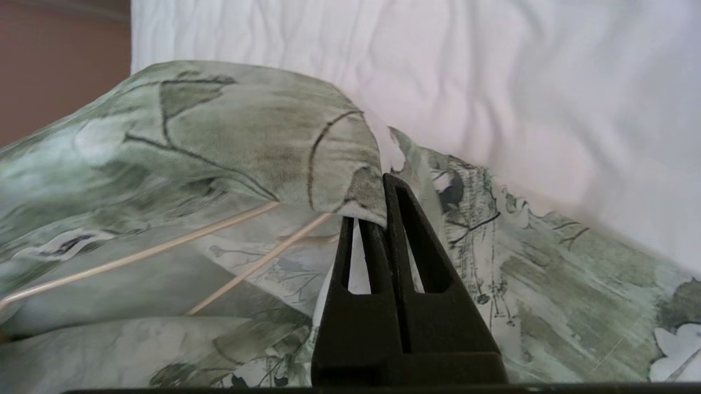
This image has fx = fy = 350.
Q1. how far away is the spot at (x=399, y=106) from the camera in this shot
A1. 28.4 centimeters

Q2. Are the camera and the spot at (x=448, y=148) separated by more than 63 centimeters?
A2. no

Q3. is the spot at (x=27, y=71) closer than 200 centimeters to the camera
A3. yes

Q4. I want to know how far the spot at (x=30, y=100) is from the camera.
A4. 112.3 centimeters

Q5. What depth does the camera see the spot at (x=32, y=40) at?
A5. 109.9 centimeters

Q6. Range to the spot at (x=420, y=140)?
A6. 27.7 centimeters

